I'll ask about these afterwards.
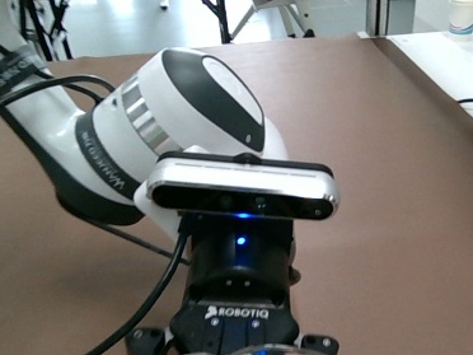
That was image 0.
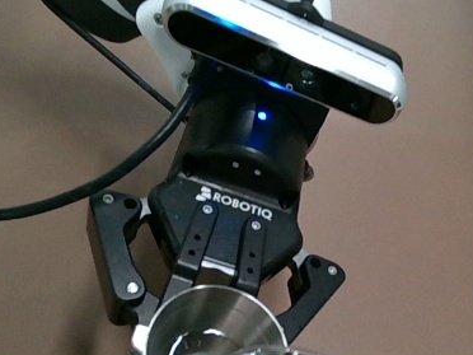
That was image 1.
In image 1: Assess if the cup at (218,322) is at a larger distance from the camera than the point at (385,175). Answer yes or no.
no
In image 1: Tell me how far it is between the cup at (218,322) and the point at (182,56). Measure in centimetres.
14.3 centimeters
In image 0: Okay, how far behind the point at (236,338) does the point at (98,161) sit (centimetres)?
12.2 centimeters
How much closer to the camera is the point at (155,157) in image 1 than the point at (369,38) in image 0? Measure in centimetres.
73.5 centimeters
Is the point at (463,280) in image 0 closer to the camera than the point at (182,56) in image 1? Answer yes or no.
no
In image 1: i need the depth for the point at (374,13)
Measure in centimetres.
62.9 centimeters
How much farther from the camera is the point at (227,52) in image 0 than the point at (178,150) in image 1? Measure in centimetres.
85.3 centimeters
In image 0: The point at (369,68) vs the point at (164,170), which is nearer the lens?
the point at (164,170)
